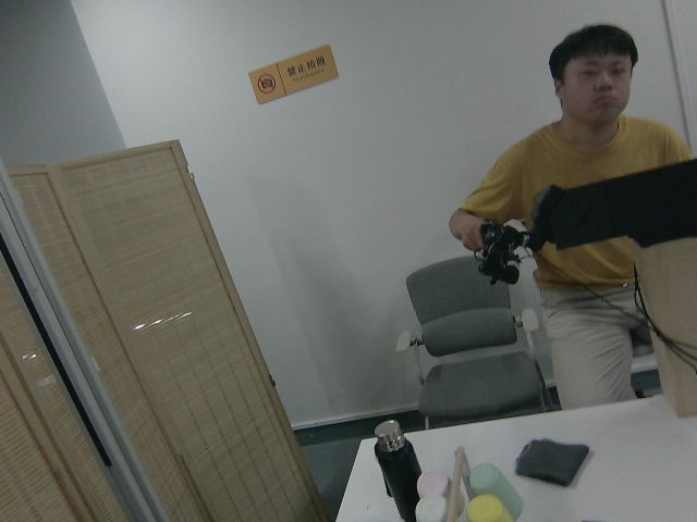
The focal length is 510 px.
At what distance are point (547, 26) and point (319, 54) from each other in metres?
0.970

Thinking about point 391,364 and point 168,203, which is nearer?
point 168,203

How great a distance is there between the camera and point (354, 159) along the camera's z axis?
236.7cm

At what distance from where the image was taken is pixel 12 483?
3.252 ft

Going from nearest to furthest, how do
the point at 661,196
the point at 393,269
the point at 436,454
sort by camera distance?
the point at 661,196
the point at 436,454
the point at 393,269

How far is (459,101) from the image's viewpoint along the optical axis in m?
2.215

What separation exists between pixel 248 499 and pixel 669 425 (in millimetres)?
1222

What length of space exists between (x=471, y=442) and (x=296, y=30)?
1.901 m

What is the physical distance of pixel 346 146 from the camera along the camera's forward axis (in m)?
2.357

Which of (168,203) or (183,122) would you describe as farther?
(183,122)

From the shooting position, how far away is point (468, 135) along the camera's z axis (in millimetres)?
2241

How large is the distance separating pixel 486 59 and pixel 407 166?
1.825 ft

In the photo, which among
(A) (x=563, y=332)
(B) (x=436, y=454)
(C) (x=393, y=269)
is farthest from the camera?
(C) (x=393, y=269)

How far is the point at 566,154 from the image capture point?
1350 millimetres

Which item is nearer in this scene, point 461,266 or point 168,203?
point 168,203

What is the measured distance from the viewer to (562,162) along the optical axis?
136.0 centimetres

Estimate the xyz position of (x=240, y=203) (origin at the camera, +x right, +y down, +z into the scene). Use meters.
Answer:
(-0.547, -0.302, 2.544)

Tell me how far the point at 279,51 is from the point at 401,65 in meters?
0.563

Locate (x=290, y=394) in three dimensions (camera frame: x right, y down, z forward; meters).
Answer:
(-0.323, 0.718, 2.785)

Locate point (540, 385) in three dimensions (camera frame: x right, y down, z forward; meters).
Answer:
(0.720, 0.458, 1.904)

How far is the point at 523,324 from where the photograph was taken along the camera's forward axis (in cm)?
204.8

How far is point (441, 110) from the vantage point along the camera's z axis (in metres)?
2.236

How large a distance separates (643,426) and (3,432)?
1.309m
